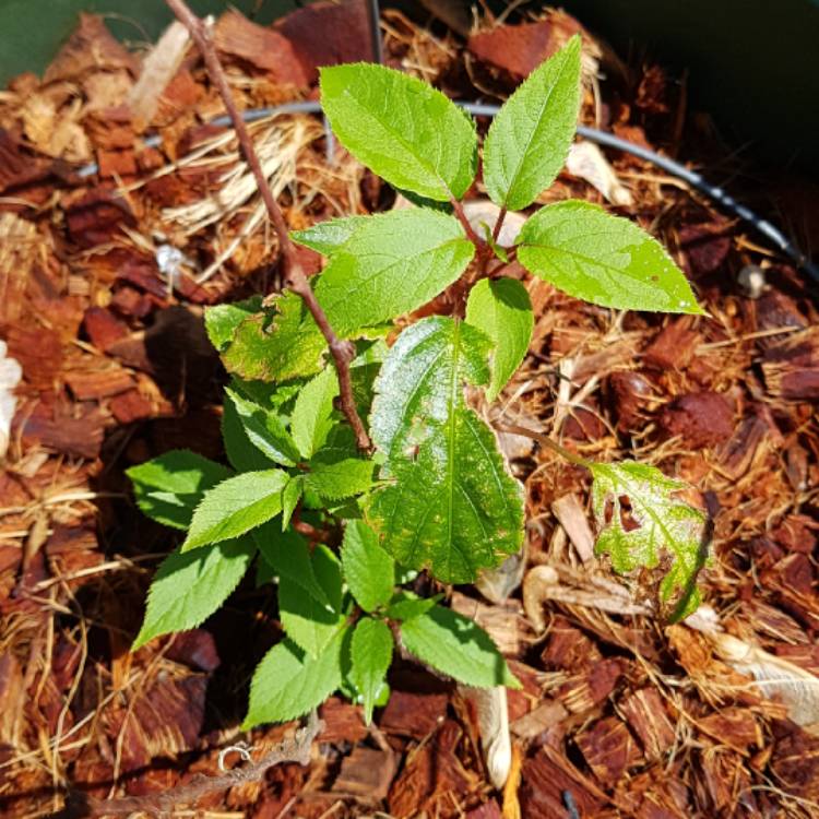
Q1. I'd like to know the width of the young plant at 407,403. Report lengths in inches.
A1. Somewhere near 7.4 in.

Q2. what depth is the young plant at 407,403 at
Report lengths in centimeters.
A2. That's 41.4 cm.

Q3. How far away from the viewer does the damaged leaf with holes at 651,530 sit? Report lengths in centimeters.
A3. That's 43.9 cm.

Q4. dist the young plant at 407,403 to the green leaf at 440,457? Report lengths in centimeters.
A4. Roughly 2.1 cm in a straight line.

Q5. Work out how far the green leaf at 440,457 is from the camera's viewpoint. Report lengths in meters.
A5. Estimated at 0.415 m.

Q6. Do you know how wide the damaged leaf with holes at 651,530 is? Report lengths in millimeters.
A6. It's about 37 mm across.

